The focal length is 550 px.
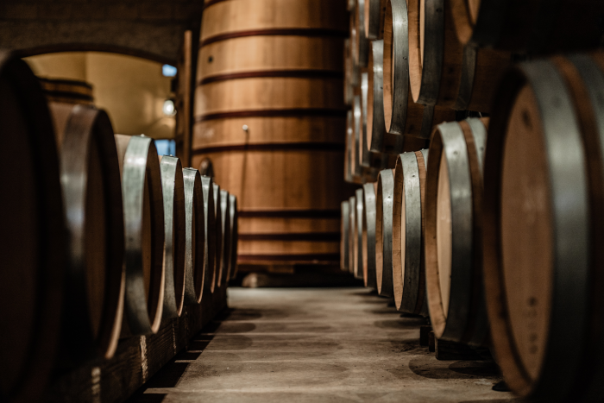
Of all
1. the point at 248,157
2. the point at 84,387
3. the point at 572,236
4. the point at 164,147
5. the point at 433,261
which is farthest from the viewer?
the point at 164,147

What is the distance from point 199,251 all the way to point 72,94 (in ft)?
35.9

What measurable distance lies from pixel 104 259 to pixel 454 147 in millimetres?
1208

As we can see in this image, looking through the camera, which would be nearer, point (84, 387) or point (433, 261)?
point (84, 387)

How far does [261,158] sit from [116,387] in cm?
497

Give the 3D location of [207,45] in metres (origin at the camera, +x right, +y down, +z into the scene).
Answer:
(-1.30, -2.14, 7.60)

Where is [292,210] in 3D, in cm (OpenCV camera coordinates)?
(-12, 12, 693)

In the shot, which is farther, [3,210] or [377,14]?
[377,14]

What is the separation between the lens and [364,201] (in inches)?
161

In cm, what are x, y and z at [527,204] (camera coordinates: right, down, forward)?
(54, 1, 132)

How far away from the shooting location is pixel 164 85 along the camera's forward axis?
1645 cm

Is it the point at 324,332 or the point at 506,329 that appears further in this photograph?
the point at 324,332

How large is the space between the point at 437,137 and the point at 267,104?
517 centimetres

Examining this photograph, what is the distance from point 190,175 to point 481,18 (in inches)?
82.3

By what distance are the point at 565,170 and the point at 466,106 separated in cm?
119

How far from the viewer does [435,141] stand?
2102 millimetres

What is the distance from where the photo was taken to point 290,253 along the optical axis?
6930 millimetres

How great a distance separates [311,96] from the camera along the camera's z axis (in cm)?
706

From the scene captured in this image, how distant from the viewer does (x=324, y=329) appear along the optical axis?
167 inches

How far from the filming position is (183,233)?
9.19 ft

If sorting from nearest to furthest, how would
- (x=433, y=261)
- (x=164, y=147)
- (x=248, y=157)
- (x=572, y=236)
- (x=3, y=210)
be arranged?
(x=572, y=236)
(x=3, y=210)
(x=433, y=261)
(x=248, y=157)
(x=164, y=147)

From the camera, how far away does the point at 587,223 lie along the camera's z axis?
1082 mm

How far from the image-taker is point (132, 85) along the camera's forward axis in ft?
53.2
